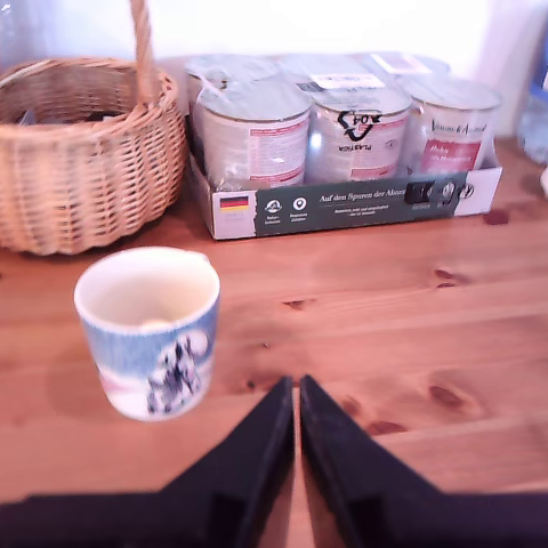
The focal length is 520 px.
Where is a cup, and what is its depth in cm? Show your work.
Position in the image: (147, 301)
Endpoints: (132, 249), (187, 410)
Span in pixels = sqrt((187 - 132)^2 + (410 - 249)^2) = 170 px
Physical span: about 10.8 cm
Depth = focal length * physical span / span in pixels = 520 * 10.8 / 170 = 33.0 cm
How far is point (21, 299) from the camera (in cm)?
41.5
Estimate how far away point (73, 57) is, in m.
0.538
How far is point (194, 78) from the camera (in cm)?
51.8
